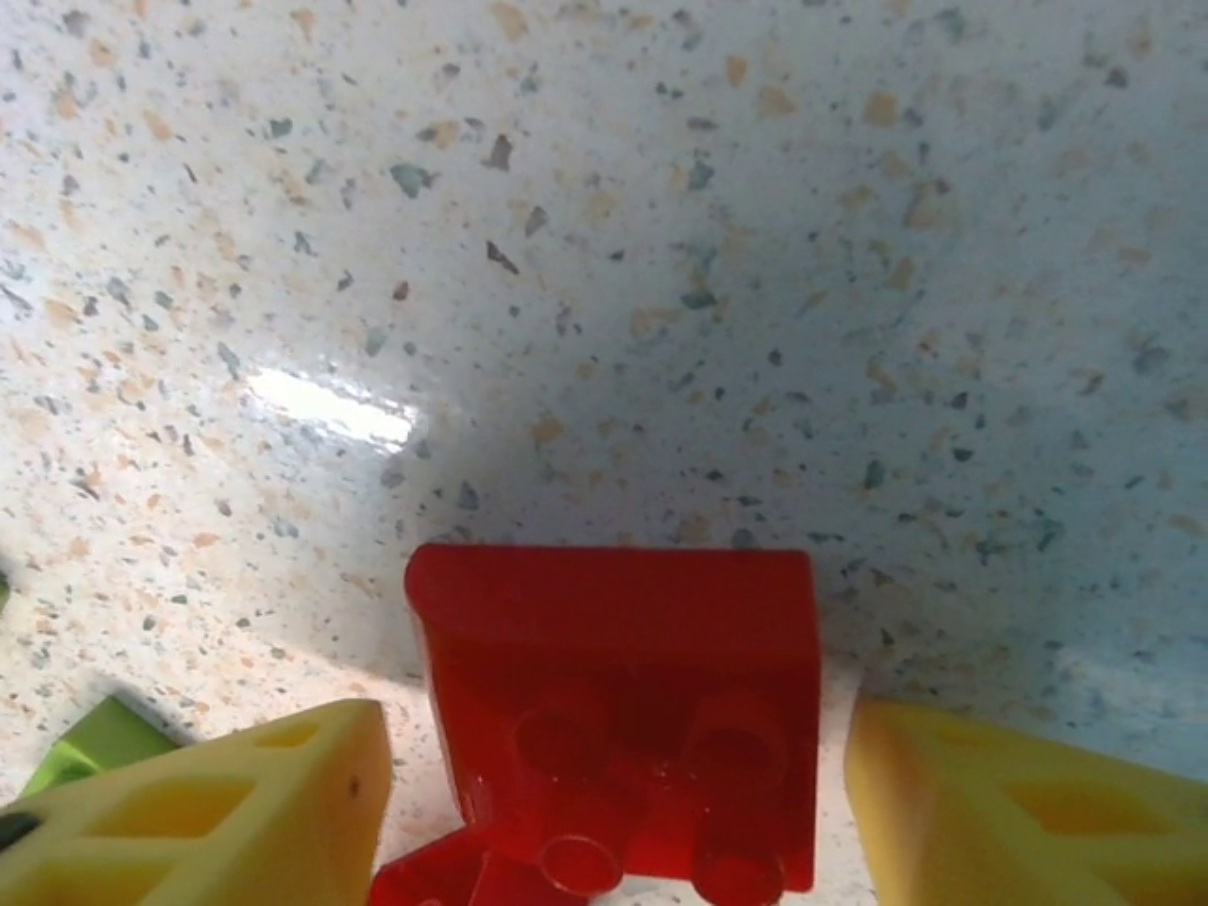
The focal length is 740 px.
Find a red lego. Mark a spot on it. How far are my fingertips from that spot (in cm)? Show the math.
Where the fingertips would meet: at (617, 734), depth: about 9.3 cm
Red lego: at (627, 693), depth: about 7.4 cm
Ahead = object depth - fingertip depth = 7.4 - 9.3 = -1.9 cm
Right of the fingertips: about 0.1 cm
Down from the fingertips: about -1.1 cm
Total distance = sqrt(ahead^2 + right^2 + down^2) = sqrt((-1.9)^2 + 0.1^2 + (-1.1)^2) = 2.2 cm
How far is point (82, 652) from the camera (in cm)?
11.4
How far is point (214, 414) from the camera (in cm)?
9.1
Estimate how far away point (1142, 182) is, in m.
0.063
